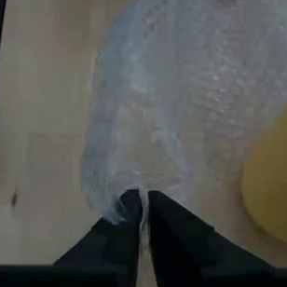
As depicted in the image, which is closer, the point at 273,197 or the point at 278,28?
the point at 273,197

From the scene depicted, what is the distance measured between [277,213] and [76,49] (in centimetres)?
19.2

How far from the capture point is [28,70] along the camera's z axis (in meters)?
0.24

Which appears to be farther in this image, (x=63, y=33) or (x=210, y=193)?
(x=63, y=33)

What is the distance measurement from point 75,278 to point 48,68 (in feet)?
0.77

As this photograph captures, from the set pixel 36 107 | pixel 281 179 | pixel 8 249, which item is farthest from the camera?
pixel 36 107

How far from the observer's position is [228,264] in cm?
5.8

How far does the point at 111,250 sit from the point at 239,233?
0.17 m

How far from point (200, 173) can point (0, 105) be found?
160 mm

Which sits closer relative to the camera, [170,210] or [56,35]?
[170,210]

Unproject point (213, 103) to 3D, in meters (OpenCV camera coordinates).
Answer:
(0.053, -0.031, 0.238)

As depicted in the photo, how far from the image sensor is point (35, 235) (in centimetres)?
19.3

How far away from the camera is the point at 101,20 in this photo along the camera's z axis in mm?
264

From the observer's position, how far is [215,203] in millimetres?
211

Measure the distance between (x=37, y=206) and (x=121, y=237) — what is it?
0.15 meters

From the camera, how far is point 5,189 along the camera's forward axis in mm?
202

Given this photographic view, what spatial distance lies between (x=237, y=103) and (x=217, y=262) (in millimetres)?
198

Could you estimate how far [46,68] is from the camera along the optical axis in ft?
0.80

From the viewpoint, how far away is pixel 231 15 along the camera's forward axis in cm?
27.1

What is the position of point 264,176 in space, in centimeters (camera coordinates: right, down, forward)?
(6.5, 1.8, 16.9)

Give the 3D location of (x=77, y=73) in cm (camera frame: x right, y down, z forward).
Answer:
(-5.4, -5.7, 24.2)

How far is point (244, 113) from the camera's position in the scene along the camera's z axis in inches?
9.37

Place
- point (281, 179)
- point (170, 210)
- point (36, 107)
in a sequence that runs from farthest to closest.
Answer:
point (36, 107), point (281, 179), point (170, 210)
